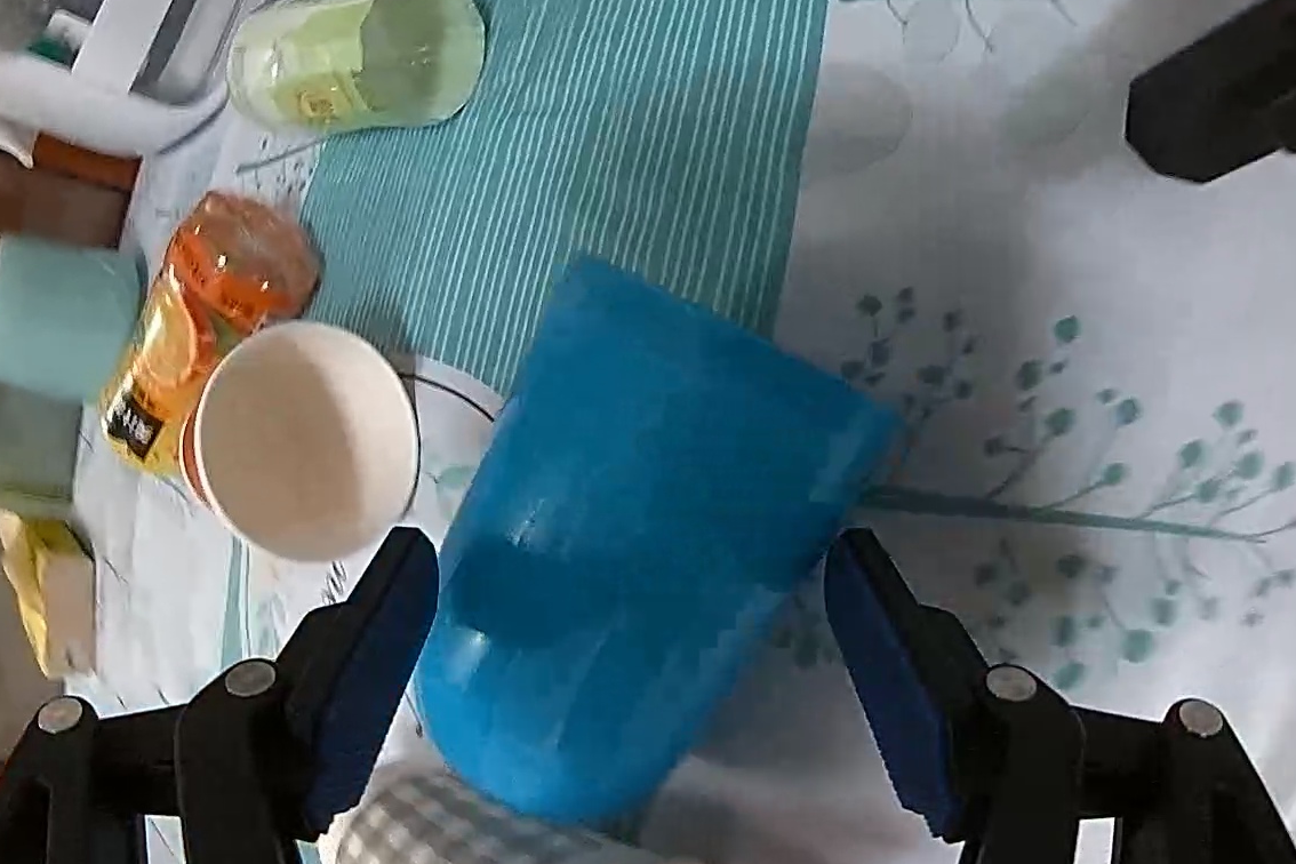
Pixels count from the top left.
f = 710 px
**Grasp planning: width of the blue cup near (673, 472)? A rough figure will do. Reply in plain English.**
The real width of the blue cup near (673, 472) is roughly 6 cm.

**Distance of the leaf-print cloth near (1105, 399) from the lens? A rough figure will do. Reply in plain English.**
The distance between the lens and the leaf-print cloth near (1105, 399) is 12 cm.

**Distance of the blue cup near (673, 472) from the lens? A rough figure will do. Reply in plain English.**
From where the picture was taken, the blue cup near (673, 472) is about 10 cm away.

